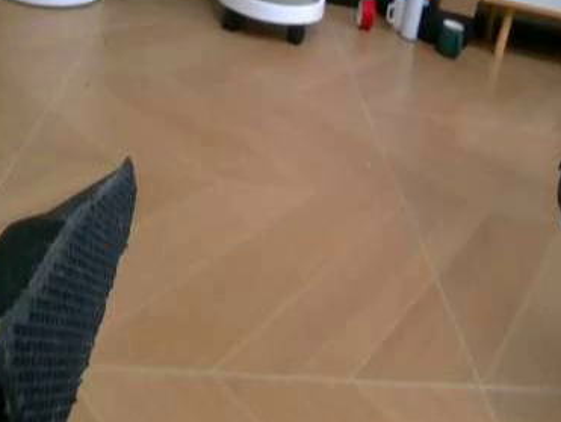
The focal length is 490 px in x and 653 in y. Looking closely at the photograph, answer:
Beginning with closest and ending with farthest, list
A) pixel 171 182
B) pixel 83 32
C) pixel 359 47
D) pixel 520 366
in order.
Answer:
pixel 520 366 < pixel 171 182 < pixel 83 32 < pixel 359 47

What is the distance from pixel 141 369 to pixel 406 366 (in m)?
0.38

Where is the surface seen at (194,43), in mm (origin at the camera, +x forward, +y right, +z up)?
(1511, -266, 393)

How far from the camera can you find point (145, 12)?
1635 millimetres

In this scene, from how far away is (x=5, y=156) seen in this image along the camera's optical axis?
95.0cm

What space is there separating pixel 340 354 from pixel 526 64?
1.56m

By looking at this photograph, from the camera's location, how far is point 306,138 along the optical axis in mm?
1185

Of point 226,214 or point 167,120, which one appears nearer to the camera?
point 226,214

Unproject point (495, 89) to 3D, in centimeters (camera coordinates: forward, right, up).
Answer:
(162.4, 73.3, 30.9)

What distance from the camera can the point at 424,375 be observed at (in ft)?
2.41

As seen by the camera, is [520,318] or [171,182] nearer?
[520,318]

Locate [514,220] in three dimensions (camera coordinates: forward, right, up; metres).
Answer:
(1.073, 0.524, -0.014)

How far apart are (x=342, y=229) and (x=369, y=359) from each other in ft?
0.84

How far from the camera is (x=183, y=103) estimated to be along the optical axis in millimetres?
1218

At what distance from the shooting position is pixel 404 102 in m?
1.42

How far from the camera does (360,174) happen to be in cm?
110.2

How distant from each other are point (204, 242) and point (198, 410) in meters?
0.27

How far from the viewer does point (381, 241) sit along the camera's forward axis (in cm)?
94.6

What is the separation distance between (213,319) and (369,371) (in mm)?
238

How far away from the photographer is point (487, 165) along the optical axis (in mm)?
1228

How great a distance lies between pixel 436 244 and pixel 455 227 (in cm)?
8.0

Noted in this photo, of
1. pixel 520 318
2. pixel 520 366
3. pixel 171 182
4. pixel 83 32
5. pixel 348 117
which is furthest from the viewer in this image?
pixel 83 32

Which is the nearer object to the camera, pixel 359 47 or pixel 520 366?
pixel 520 366
